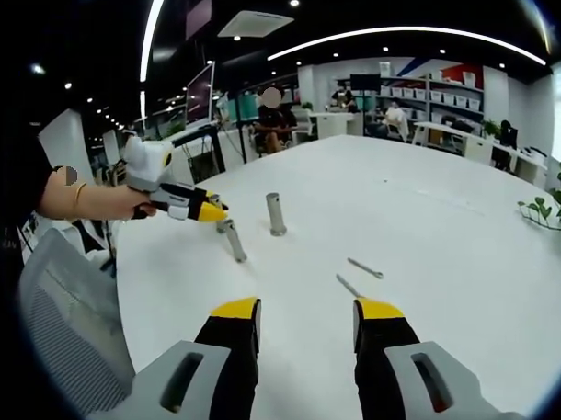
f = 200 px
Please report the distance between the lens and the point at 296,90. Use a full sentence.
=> From the viewpoint of this photo, the point at 296,90 is 539.8 centimetres away.
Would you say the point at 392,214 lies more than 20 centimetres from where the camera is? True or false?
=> true
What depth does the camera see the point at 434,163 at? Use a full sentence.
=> From where the picture was taken, the point at 434,163 is about 53.0 centimetres away.
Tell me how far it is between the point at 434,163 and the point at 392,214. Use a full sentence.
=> The 3D distance between the point at 434,163 and the point at 392,214 comes to 46.0 centimetres.
